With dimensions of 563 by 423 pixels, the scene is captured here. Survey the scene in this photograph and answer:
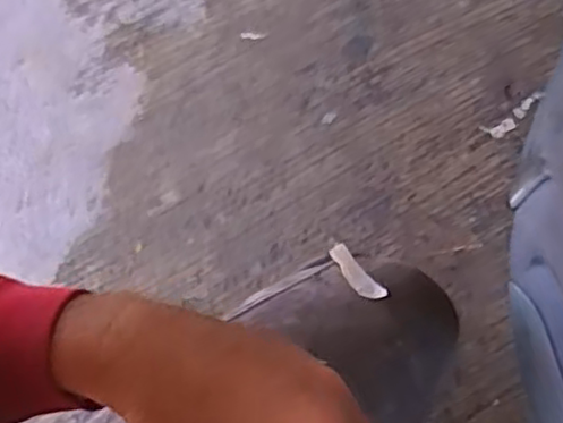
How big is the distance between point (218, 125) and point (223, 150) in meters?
0.039

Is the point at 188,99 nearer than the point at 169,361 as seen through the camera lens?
No

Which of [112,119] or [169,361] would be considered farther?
[112,119]

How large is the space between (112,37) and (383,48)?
369 millimetres

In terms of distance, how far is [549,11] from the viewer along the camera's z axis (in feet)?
3.420

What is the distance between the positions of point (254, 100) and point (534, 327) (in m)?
0.535

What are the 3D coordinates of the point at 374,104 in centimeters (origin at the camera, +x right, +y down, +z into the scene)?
(12.1, -13.7, 100.2)

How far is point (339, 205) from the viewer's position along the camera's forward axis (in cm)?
94.2

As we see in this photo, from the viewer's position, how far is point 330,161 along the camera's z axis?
3.179ft

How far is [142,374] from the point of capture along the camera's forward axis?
1.031 ft

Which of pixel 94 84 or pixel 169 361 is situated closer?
pixel 169 361

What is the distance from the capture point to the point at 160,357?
0.318m

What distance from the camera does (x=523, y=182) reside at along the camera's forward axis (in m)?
0.662

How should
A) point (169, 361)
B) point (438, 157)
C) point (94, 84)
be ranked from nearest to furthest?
1. point (169, 361)
2. point (438, 157)
3. point (94, 84)

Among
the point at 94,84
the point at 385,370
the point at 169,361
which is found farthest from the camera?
the point at 94,84

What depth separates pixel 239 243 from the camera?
0.933m

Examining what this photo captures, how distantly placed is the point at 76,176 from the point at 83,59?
6.56 inches

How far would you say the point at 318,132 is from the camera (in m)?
0.987

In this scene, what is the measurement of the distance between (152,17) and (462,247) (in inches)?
21.20

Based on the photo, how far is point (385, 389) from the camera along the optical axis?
1.770 feet

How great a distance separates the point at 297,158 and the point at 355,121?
9.0cm

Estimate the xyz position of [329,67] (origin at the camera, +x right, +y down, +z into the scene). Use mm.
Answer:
(65, -191, 1043)

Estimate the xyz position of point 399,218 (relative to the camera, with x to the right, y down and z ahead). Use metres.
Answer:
(0.143, 0.008, 0.928)
